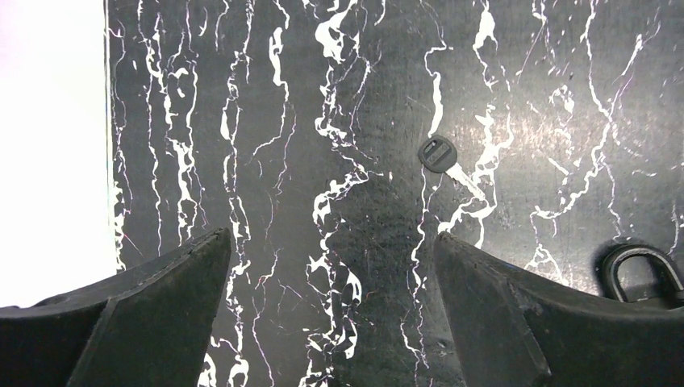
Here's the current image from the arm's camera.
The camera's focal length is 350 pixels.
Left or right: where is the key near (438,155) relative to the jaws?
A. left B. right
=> B
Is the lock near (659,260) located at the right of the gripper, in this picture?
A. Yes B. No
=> A
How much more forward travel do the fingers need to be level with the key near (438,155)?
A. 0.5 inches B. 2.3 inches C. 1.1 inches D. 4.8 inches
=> D
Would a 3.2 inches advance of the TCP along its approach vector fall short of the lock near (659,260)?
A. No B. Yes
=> A
